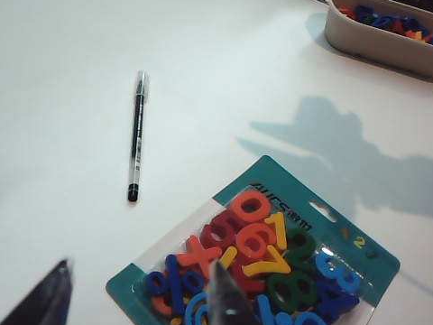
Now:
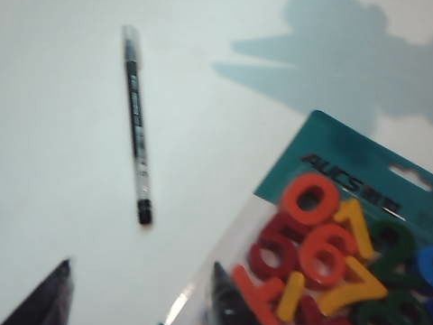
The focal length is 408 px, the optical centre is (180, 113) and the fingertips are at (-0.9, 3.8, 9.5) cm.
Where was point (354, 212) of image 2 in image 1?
[279, 220]
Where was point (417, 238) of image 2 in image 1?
[317, 245]
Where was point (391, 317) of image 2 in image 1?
[290, 286]
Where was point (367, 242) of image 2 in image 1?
[283, 239]
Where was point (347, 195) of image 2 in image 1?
[276, 210]
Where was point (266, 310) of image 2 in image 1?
[207, 264]
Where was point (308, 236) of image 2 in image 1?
[244, 227]
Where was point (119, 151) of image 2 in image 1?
[120, 151]
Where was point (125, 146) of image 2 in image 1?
[126, 149]
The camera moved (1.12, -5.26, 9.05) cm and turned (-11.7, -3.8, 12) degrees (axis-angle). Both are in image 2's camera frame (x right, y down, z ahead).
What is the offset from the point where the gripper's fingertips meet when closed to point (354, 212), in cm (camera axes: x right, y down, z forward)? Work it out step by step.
In image 1: (279, 220)
Lens distortion: small
With the camera's turn undone = (279, 220) rotated by (11.7, 3.8, -12) degrees = (316, 111)
Parallax in y = 111 - 212 = -101 px
Pixels from centre = 111 - 113 = -2 px
Depth = (focal length * move down - pixels from centre * move ahead) / parallax = (408 * (-5.26) - (-2) * 9.05) / (-101) = (-2146.08 - (-18.1)) / (-101) = -2127.98 / (-101) = 21.1 cm
Right of the camera = (x - centre x) * depth / focal length = (354 - 180) * 21.1 / 408 = 9.0 cm
Down from the camera = (y - centre y) * depth / focal length = (212 - 113) * 21.1 / 408 = 5.1 cm
Offset = (right, down, depth) - fingertips = (9.0, 5.1, 21.1) - (-0.9, 3.8, 9.5) = (9.9, 1.3, 11.6) cm
Between the fingers? no
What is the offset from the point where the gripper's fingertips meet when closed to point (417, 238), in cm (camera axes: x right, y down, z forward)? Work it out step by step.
In image 1: (317, 245)
Lens distortion: small
With the camera's turn undone = (317, 245) rotated by (11.7, 3.8, -12) degrees = (358, 127)
Parallax in y = 127 - 238 = -111 px
Pixels from centre = 127 - 113 = 14 px
Depth = (focal length * move down - pixels from centre * move ahead) / parallax = (408 * (-5.26) - 14 * 9.05) / (-111) = (-2146.08 - 126.7) / (-111) = -2272.78 / (-111) = 20.5 cm
Right of the camera = (x - centre x) * depth / focal length = (417 - 180) * 20.5 / 408 = 11.9 cm
Down from the camera = (y - centre y) * depth / focal length = (238 - 113) * 20.5 / 408 = 6.3 cm
Offset = (right, down, depth) - fingertips = (11.9, 6.3, 20.5) - (-0.9, 3.8, 9.5) = (12.8, 2.5, 11.0) cm
Between the fingers? no
